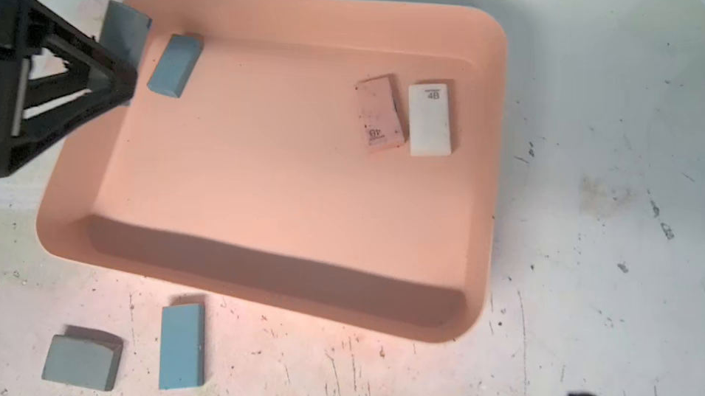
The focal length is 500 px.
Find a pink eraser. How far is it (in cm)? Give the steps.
Location: (376, 90)
Opposite edges: (369, 80), (386, 148)
Size in the image = sqrt((386 - 369)**2 + (148 - 80)**2) = 70 px
Real size ~ 4.7 cm
Depth = focal length * real size / size in the image = 500 * 4.7 / 70 = 33.6 cm
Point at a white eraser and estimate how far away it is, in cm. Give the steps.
Location: (430, 136)
Opposite edges: (428, 83), (430, 155)
Size in the image = sqrt((430 - 428)**2 + (155 - 83)**2) = 72 px
Real size ~ 4.6 cm
Depth = focal length * real size / size in the image = 500 * 4.6 / 72 = 31.9 cm
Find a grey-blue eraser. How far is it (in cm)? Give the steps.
Location: (184, 47)
Opposite edges: (162, 94), (188, 36)
Size in the image = sqrt((188 - 162)**2 + (94 - 36)**2) = 64 px
Real size ~ 4.7 cm
Depth = focal length * real size / size in the image = 500 * 4.7 / 64 = 36.7 cm
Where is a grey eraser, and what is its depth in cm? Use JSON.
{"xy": [80, 360], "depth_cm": 30.9}
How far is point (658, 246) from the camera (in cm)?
27.9
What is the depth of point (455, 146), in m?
0.322
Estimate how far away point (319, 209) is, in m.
0.324
